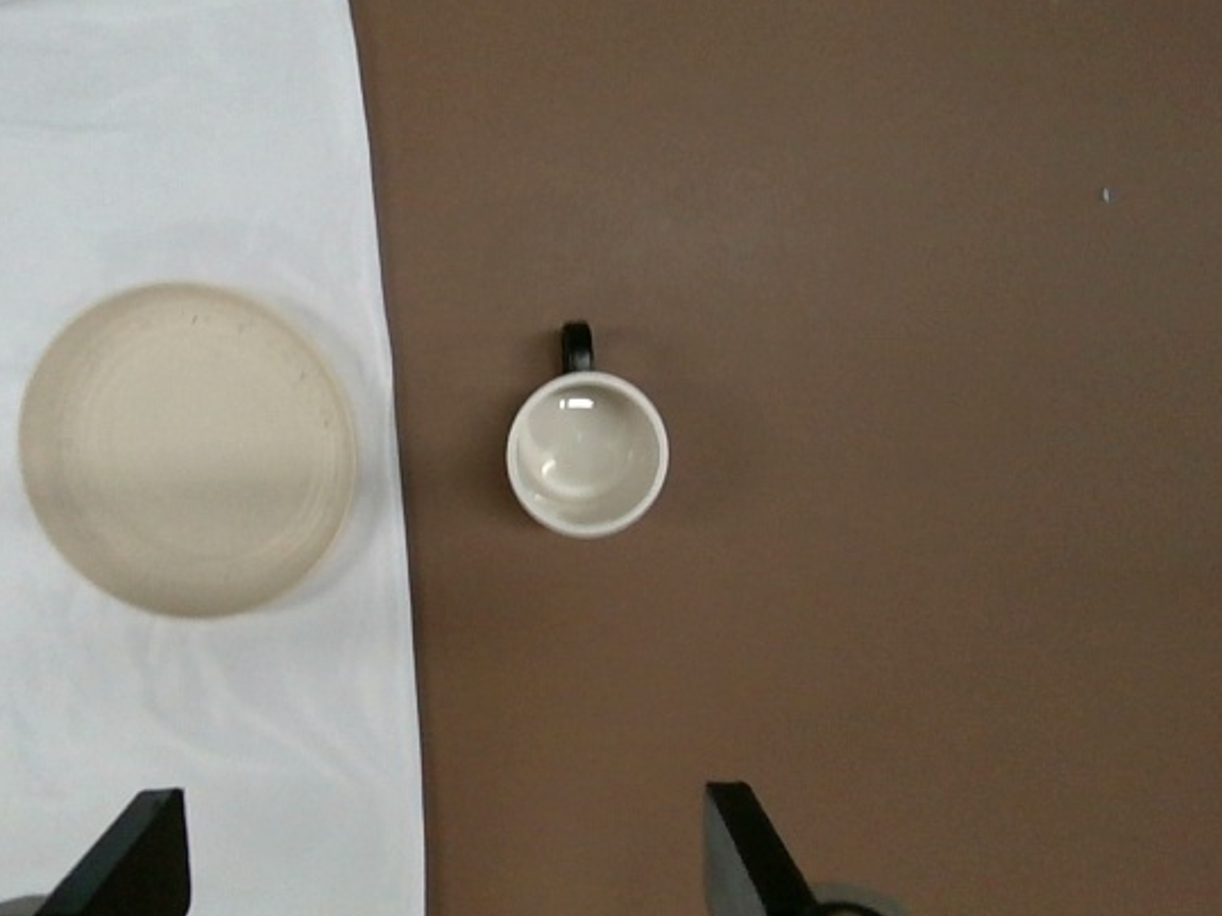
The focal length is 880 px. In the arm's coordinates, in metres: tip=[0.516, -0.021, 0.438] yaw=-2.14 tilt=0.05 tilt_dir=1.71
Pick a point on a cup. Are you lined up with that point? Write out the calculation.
Cup: pixel (586, 438)
Going straight down, the gripper lands at: (507, 472)
Error right in the picture ≈ 0.054 m
Error up in the picture ≈ 0.024 m
Picture right, in the arm's axes = (cos(yaw), sin(yaw)) = (cos(-2.14), sin(-2.14)) = (-0.539, -0.842)
Picture up, in the arm's axes = (-sin(yaw), cos(yaw)) = (0.842, -0.539)
Move = error right × picture right + error up × picture up = 0.054 × (-0.539, -0.842) + 0.024 × (0.842, -0.539) = (-0.009, -0.058) m
Target = tip + move = (0.516, -0.021) + (-0.009, -0.058) = (0.507, -0.079) m
Length of the move = √((-0.009)² + (-0.058)²) = 0.059 m
Lined up (within 0.02 m)? 0.059 ≥ 0.02, so no
